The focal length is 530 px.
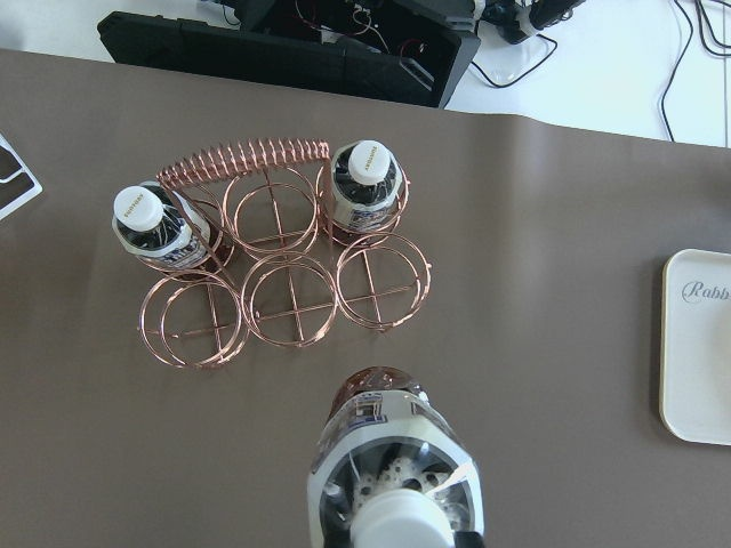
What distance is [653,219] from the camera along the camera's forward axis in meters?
0.630

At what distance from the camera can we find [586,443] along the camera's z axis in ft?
1.902

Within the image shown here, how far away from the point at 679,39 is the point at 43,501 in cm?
102.7

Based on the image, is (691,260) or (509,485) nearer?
(509,485)

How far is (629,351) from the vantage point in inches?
23.67

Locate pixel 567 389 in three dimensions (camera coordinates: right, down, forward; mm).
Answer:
(223, 125, 588)

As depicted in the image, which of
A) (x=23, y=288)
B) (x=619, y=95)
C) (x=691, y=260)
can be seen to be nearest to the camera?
(x=23, y=288)

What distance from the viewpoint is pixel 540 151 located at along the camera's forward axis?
63.4 cm

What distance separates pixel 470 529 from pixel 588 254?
18.62 inches

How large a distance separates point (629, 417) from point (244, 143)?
0.530 m

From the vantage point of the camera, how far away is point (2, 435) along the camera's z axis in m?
0.540

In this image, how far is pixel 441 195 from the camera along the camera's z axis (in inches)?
24.23

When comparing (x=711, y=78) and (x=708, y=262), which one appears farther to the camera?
(x=711, y=78)

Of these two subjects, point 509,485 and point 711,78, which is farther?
point 711,78

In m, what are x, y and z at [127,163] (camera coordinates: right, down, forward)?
(-0.267, -0.127, 0.595)

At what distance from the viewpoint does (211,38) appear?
0.563 m

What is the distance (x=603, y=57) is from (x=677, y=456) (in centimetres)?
56.0

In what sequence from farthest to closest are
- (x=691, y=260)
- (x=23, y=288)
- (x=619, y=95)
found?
(x=619, y=95), (x=691, y=260), (x=23, y=288)

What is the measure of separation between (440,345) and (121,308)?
13.66 inches

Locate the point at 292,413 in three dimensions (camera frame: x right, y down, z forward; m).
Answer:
(-0.078, 0.145, 0.564)

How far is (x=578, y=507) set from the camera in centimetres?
56.8

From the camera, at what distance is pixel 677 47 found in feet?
2.618

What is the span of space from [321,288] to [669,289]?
1.320 feet
